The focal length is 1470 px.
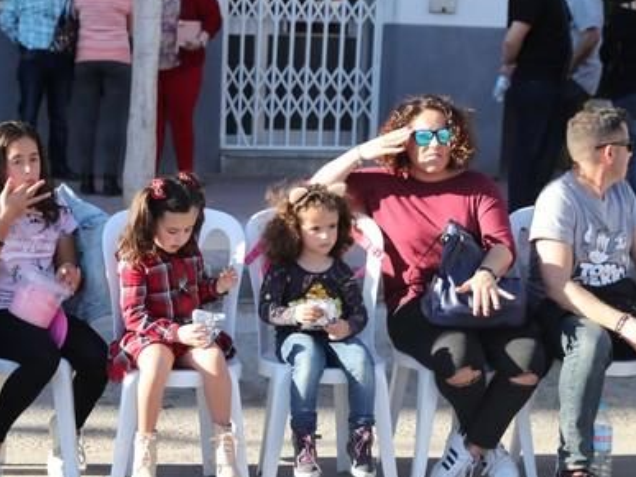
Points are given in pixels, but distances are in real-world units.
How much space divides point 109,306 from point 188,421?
90 centimetres

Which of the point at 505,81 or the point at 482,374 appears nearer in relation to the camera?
the point at 482,374

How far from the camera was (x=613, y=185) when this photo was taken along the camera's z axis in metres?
4.96

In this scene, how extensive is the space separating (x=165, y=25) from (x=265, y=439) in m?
5.28

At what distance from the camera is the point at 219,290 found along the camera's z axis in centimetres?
463

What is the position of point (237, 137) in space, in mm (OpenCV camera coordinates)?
(-591, -742, 10797)

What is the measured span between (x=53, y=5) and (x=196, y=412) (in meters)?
4.63

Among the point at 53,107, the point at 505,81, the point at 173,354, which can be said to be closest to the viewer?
the point at 173,354

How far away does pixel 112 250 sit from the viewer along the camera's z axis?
4680 mm

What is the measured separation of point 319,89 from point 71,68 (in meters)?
1.96

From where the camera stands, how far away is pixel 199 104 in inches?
415

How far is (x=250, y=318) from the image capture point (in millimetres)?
7264

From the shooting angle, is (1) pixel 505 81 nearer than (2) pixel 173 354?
No

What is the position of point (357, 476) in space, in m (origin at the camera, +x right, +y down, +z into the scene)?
(0.12, 0.75, 4.63)

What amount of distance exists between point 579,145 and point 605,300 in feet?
1.69

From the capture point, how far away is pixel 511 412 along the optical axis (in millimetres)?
4708

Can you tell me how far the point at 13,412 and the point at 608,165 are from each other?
2.08 meters

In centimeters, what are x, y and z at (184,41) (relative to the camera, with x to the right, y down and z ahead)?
(-86, -127, 950)

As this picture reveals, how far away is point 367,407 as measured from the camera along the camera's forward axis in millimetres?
4575

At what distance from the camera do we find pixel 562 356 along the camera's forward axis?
477 centimetres

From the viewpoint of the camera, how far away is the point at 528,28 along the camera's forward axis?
8.11 meters

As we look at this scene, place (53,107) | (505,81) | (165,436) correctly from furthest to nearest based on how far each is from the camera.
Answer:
(53,107), (505,81), (165,436)

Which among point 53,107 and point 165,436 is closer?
point 165,436
